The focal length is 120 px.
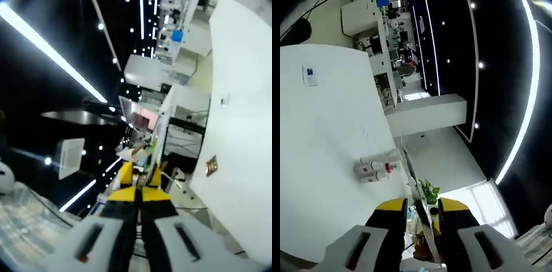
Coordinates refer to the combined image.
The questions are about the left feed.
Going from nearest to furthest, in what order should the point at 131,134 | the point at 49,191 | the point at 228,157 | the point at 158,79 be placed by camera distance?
the point at 228,157 < the point at 49,191 < the point at 158,79 < the point at 131,134

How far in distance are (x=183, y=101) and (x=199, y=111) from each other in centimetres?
33.2

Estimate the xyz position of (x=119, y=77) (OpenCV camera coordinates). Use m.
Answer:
(-0.706, -2.408, 4.480)

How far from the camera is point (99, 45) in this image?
8.144 feet

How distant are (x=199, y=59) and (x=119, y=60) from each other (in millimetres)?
2868

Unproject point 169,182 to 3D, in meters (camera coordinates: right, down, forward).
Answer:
(0.451, 0.635, 1.497)

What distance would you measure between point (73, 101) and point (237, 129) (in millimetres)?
3067

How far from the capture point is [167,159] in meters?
1.678

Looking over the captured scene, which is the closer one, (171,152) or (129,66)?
(171,152)

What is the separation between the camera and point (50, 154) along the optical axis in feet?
7.029

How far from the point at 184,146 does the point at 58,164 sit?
8.101 ft

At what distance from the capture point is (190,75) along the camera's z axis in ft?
9.842

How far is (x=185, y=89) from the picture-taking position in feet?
5.801

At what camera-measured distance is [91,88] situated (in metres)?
2.520

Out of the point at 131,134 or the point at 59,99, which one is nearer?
the point at 59,99

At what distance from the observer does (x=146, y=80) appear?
4.199 meters

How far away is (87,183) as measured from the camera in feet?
14.093
